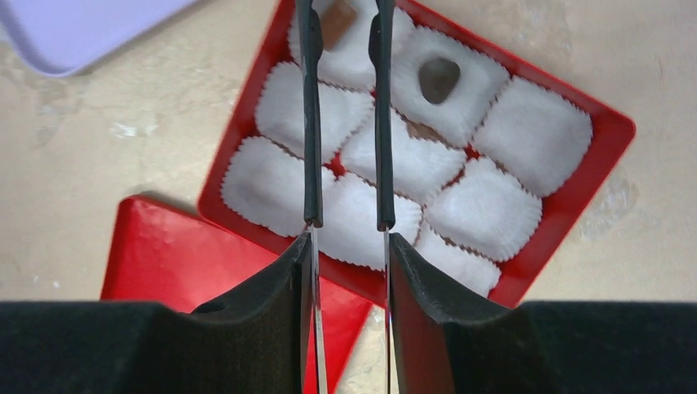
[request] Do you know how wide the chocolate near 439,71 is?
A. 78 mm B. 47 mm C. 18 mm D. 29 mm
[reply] D.
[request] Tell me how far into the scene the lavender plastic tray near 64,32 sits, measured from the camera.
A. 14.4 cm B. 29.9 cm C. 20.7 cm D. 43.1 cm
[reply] B.
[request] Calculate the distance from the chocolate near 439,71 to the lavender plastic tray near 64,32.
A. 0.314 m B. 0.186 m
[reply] A.
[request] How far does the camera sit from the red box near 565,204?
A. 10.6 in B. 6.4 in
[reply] A.
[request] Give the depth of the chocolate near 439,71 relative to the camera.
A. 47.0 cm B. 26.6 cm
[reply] B.
